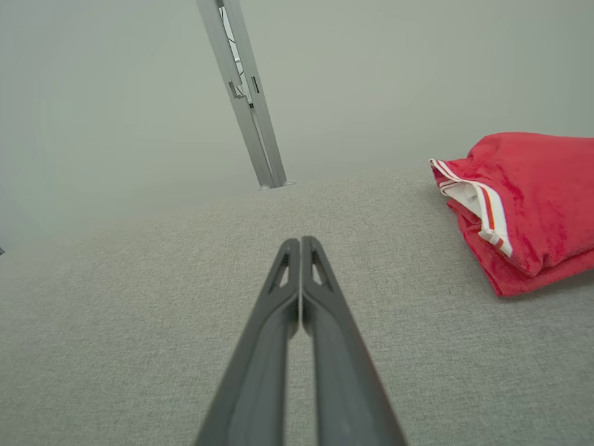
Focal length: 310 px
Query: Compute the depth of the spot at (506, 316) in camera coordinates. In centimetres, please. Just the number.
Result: 22.4
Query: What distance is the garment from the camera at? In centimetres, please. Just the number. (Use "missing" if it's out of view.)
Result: 22.8
